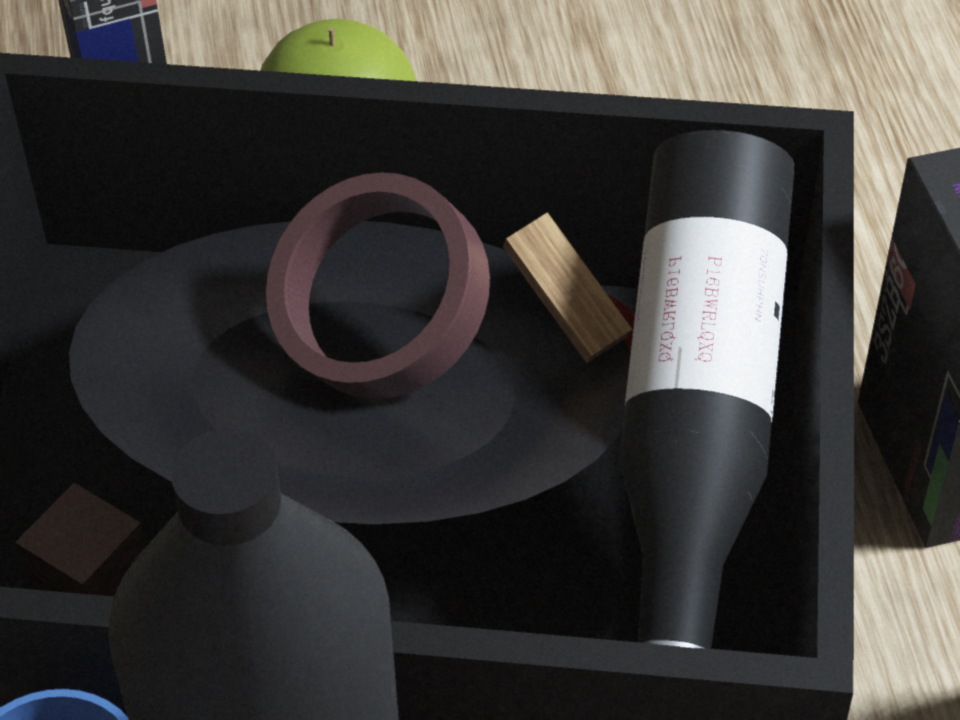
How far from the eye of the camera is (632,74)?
45.86 inches

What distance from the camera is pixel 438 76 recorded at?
3.824 feet

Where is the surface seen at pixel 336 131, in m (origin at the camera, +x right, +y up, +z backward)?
(-0.066, 0.105, -1.003)

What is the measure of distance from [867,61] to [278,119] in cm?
34.9

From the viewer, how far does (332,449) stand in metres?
0.89

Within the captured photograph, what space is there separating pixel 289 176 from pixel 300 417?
16.5 cm

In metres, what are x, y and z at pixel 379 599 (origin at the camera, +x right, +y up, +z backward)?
(-0.031, -0.075, -0.677)

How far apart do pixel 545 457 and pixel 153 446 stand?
0.16 m

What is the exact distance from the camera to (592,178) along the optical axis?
1.01 meters

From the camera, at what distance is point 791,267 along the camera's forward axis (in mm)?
1042

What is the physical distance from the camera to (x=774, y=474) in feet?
3.26

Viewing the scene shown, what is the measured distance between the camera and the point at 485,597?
955 mm

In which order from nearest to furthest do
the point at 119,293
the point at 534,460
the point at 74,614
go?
the point at 74,614
the point at 534,460
the point at 119,293

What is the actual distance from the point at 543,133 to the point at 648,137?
48 millimetres

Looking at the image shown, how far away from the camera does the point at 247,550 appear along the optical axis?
0.62m

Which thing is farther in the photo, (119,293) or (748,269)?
(119,293)

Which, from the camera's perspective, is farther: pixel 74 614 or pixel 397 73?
pixel 397 73

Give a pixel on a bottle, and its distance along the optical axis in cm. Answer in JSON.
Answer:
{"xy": [703, 367], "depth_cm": 86.5}
